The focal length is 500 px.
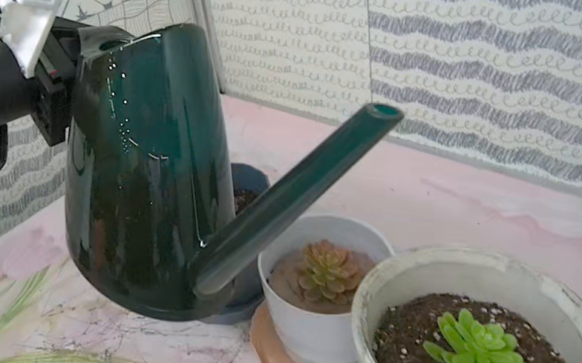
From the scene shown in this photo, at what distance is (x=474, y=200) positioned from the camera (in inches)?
29.66

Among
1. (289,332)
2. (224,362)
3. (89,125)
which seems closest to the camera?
(89,125)

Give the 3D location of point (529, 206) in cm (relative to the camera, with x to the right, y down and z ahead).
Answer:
(30.0, 2.6, 73.7)

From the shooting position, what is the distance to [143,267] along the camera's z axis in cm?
29.4

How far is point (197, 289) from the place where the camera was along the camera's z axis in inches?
11.75

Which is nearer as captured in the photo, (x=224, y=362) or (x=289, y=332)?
(x=289, y=332)

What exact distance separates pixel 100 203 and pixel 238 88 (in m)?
0.85

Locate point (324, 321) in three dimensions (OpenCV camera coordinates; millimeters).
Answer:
(23, 112, 464)

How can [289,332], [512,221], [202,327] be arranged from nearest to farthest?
[289,332], [202,327], [512,221]

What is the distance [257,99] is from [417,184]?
431mm

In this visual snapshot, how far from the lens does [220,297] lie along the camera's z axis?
1.051 feet

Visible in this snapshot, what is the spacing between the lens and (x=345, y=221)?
0.56 m

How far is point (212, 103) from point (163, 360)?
386 mm

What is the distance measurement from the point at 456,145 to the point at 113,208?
0.68 m

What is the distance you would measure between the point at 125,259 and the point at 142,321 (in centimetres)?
36.3

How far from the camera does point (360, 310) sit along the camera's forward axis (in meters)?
0.43

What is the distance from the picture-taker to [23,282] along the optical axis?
0.69 metres

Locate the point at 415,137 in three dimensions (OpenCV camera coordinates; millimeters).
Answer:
(197, -73, 895)

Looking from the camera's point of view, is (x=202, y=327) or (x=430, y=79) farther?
(x=430, y=79)

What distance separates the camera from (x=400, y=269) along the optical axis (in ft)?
1.56

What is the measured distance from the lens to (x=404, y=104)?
87.4 centimetres

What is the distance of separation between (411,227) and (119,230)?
0.51 meters

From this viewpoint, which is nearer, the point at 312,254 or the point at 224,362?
the point at 312,254
